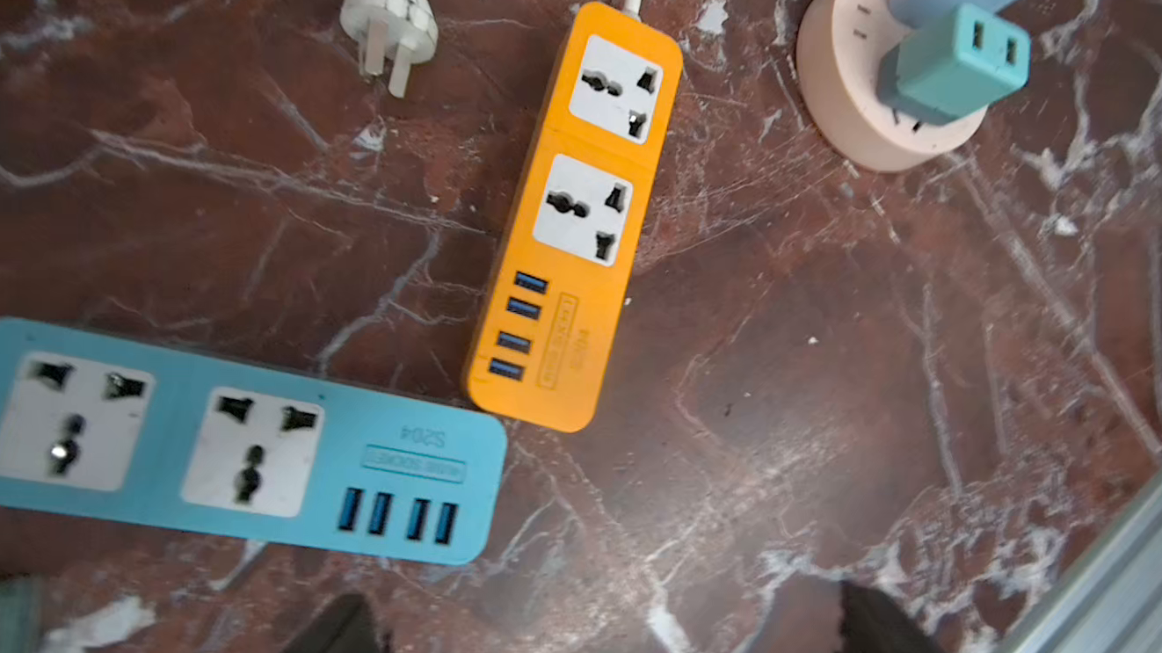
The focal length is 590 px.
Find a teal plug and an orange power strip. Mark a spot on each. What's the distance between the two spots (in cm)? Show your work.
Teal plug: at (955, 65), depth ≈ 24.5 cm
Orange power strip: at (569, 244), depth ≈ 22.6 cm
Gap in the image plane ≈ 17.5 cm
Depth gap = 24.5 − 22.6 = 1.9 cm
Total distance = √(gap in the image plane² + depth gap²) = √(17.5² + 1.9²) = 17.6 cm
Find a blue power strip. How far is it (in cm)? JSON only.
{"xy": [88, 424], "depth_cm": 17.5}
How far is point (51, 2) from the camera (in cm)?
20.9
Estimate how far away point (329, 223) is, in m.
0.229
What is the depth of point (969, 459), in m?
0.313
